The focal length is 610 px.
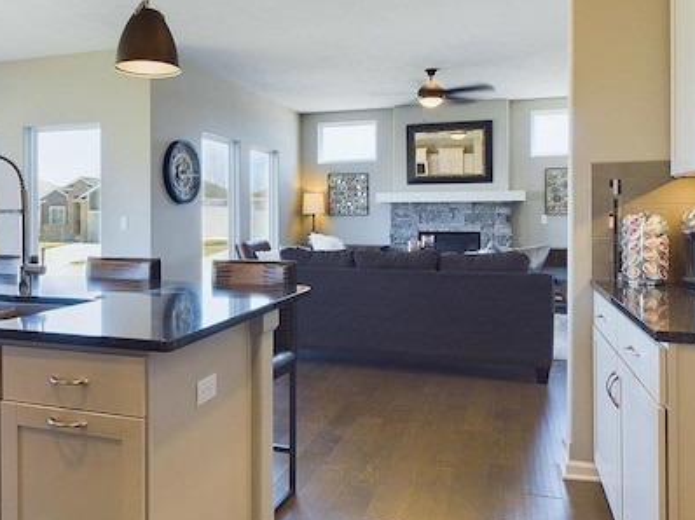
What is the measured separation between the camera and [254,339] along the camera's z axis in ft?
6.81

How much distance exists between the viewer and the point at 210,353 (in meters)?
1.80

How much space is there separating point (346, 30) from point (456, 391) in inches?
117

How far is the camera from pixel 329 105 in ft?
27.5

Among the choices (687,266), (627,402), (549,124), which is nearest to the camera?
(627,402)

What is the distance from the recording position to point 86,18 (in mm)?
4424

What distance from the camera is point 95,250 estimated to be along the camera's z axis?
577 cm

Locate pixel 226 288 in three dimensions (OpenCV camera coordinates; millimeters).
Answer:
(-550, 126, 2708)

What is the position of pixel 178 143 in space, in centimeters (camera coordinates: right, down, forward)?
(-163, -112, 568)

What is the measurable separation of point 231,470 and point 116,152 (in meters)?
4.25

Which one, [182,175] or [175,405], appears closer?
[175,405]

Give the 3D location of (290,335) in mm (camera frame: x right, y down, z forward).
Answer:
(-273, 351, 2873)

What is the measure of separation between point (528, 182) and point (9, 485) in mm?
7925

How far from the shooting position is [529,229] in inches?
339

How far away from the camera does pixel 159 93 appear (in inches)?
212

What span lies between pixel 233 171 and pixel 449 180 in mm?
3219

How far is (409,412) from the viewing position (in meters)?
3.82

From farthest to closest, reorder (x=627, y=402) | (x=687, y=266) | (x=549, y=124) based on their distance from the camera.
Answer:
(x=549, y=124) > (x=687, y=266) > (x=627, y=402)

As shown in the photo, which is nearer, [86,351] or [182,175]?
[86,351]

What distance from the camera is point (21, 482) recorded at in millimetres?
1598

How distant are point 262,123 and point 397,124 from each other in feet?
6.92

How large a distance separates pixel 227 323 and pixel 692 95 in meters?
2.01

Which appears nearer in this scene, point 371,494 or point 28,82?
point 371,494
